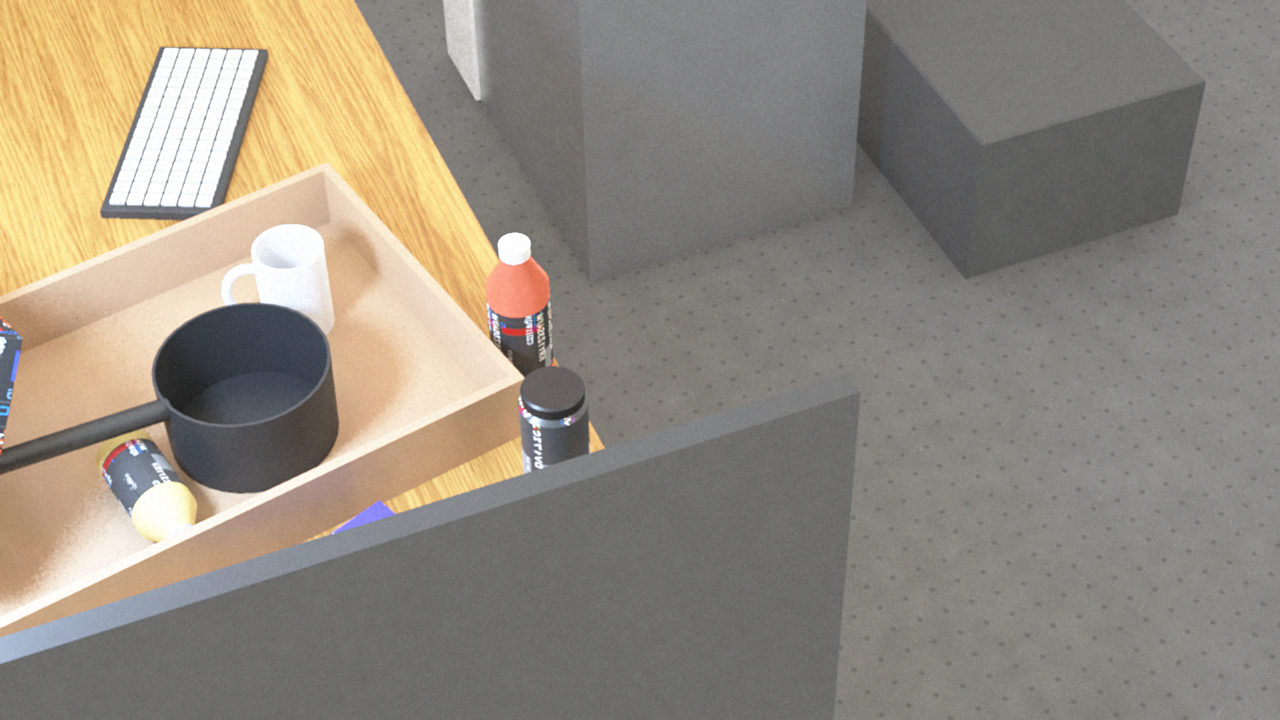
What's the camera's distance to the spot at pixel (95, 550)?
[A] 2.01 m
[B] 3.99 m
A
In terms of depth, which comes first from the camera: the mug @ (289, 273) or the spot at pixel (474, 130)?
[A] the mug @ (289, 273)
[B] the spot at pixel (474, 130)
A
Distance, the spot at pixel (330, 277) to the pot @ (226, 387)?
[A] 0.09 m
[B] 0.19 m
B
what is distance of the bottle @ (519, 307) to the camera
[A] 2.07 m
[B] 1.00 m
A
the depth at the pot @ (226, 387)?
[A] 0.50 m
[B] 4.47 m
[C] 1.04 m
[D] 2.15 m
D
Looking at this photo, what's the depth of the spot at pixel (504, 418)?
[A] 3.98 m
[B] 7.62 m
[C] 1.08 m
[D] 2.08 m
D
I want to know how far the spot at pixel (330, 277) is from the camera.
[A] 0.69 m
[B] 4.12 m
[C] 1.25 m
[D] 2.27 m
D
